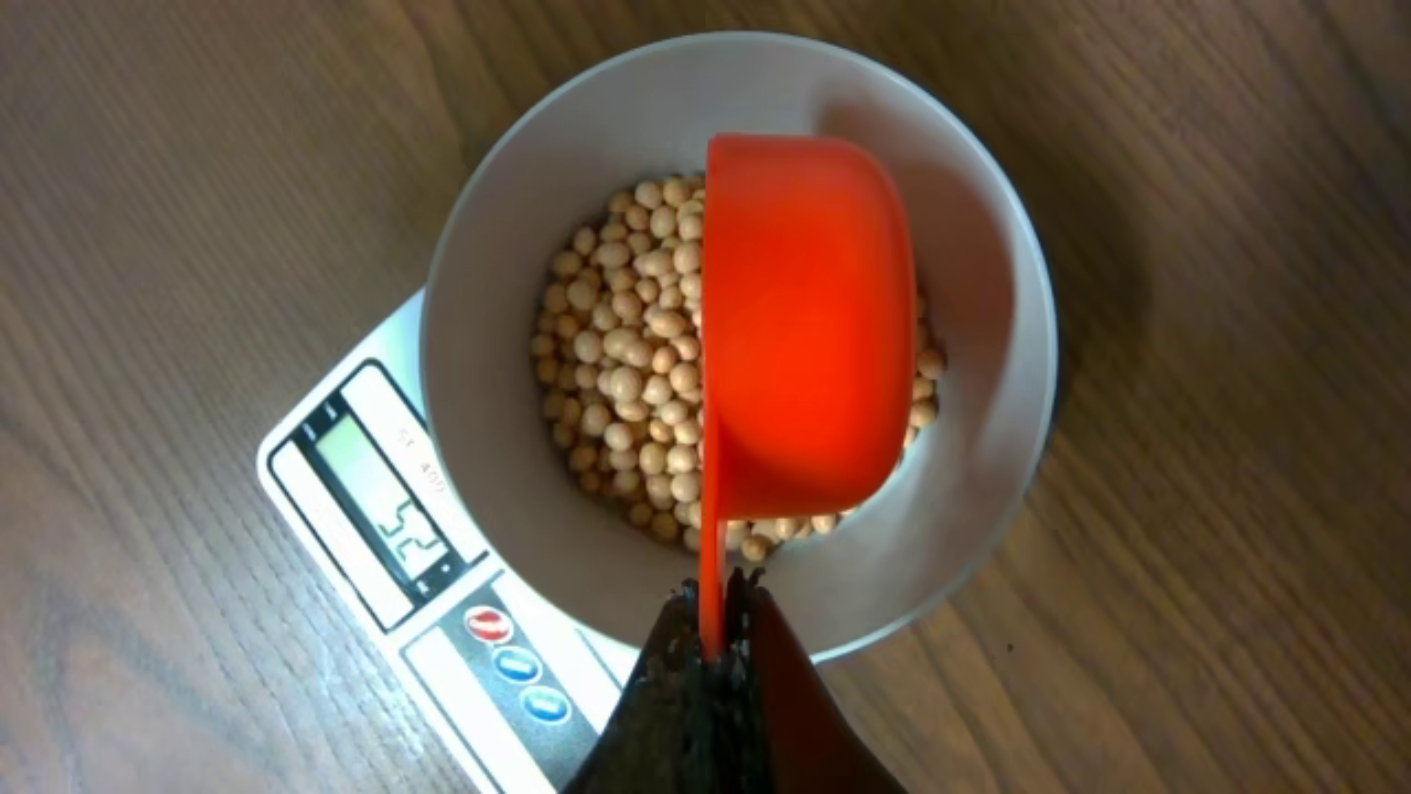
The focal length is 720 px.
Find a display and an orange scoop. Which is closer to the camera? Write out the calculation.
Display: pixel (404, 528), depth ≈ 21.4 cm
Orange scoop: pixel (805, 265), depth ≈ 8.9 cm
Compare the depths: 8.9 < 21.4
Closer: orange scoop
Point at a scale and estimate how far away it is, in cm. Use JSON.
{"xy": [512, 676], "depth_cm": 21.0}
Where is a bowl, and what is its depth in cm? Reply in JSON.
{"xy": [625, 124], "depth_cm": 14.9}
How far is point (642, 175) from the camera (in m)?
0.17
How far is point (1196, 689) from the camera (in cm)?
20.3
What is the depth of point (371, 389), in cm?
21.1
